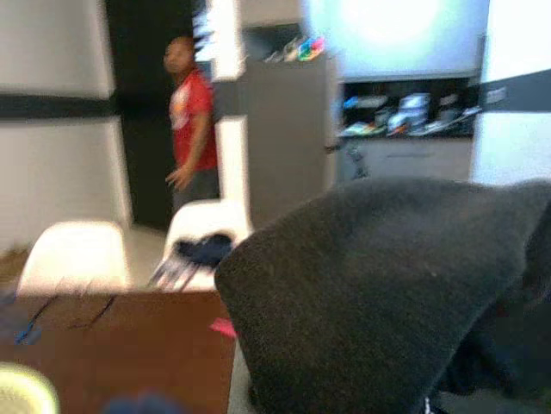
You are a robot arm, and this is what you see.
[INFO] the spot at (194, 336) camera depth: 64.7 cm
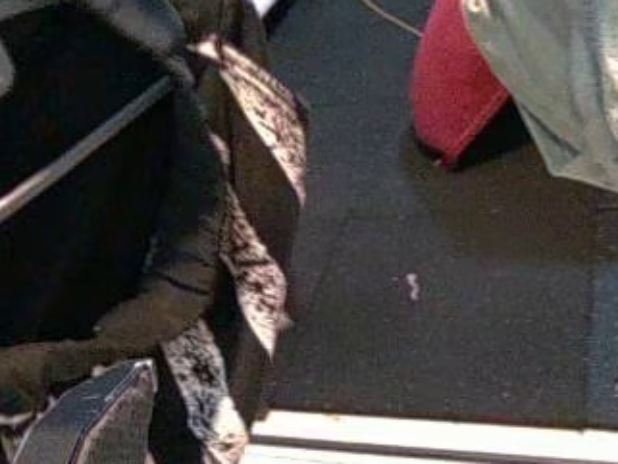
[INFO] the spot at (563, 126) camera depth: 38.2 cm
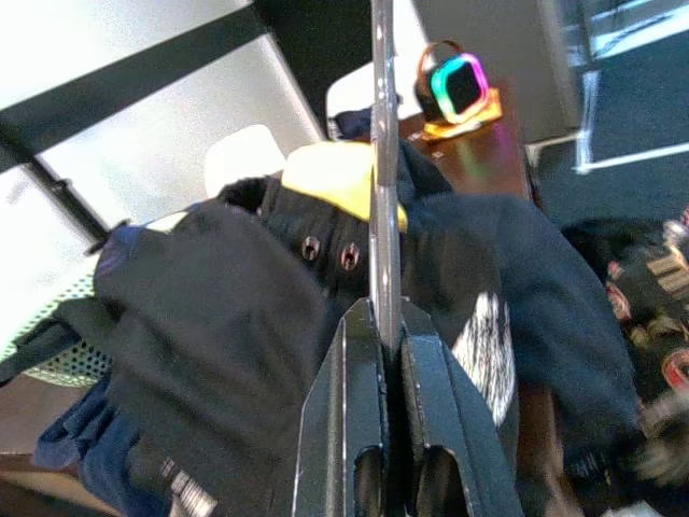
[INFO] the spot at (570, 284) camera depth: 32.0 cm
